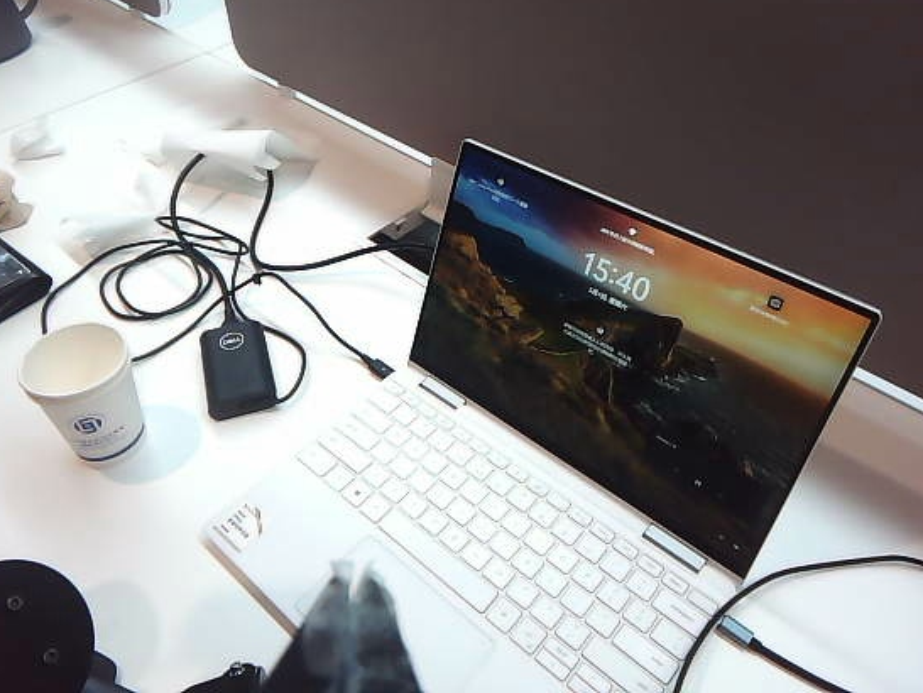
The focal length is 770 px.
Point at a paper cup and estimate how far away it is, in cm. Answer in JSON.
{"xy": [81, 391], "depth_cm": 52.4}
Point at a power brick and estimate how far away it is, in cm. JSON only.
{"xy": [237, 365], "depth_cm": 63.4}
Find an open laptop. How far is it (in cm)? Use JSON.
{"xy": [614, 408], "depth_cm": 53.0}
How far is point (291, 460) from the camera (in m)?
0.580
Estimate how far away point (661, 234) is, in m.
0.482
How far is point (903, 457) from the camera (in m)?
0.565
